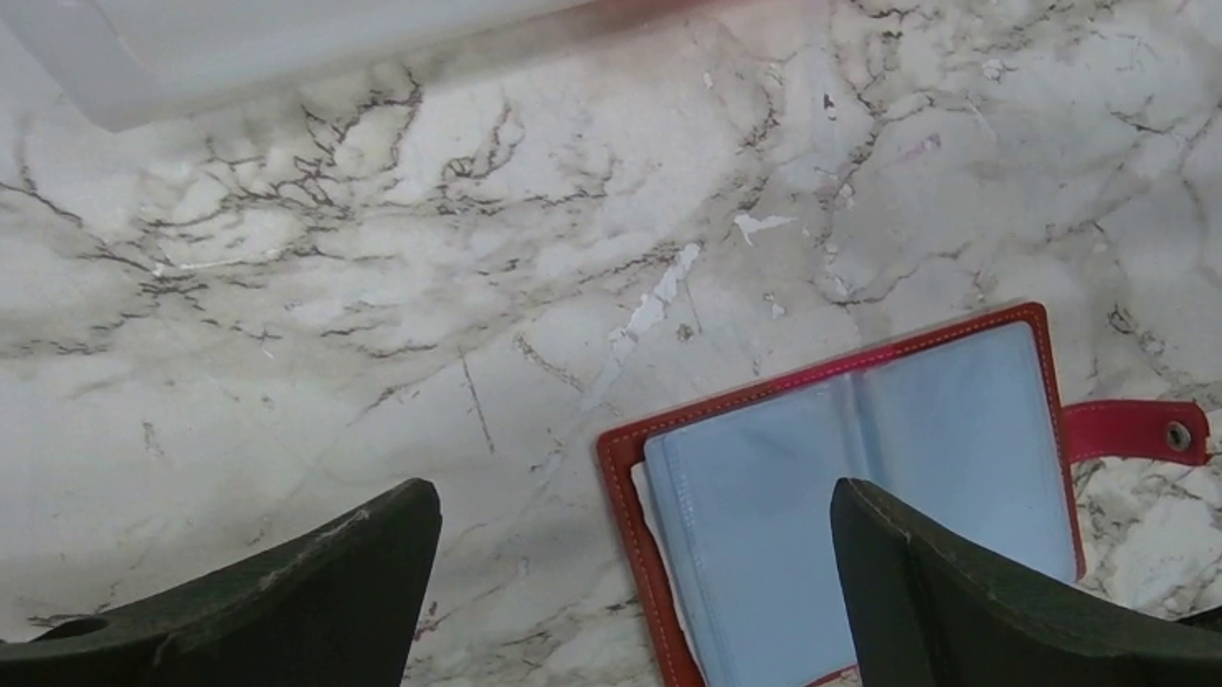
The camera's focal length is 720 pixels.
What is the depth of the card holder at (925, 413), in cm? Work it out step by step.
Real size ≈ 18.5 cm
Edge pixels: (638, 588), (1180, 403)
Size in pixels = √((1180 − 638)² + (588 − 403)²) = 573 px
Depth = focal length × real size / size in pixels = 720 × 18.5 / 573 = 23.2 cm
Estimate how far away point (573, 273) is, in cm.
20.8
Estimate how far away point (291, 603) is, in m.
0.09
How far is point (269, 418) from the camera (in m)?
0.19
